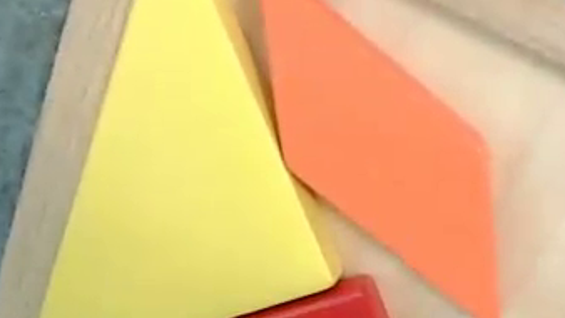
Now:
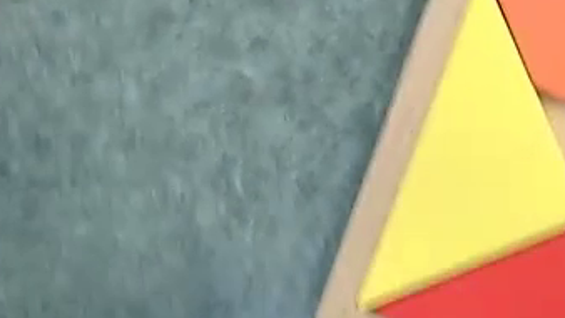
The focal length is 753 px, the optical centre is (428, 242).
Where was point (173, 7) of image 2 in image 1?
out of view
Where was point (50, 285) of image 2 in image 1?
out of view
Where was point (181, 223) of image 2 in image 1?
out of view
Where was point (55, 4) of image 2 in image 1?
out of view
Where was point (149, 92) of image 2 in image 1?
out of view
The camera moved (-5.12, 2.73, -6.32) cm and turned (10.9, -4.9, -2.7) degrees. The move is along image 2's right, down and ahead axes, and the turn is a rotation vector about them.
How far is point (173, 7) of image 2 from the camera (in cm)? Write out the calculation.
In image 1: out of view, so can't triangulate
Depth by eye ≈ 22.1 cm
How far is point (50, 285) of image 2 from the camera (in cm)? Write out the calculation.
In image 1: out of view, so can't triangulate
Depth by eye ≈ 24.3 cm
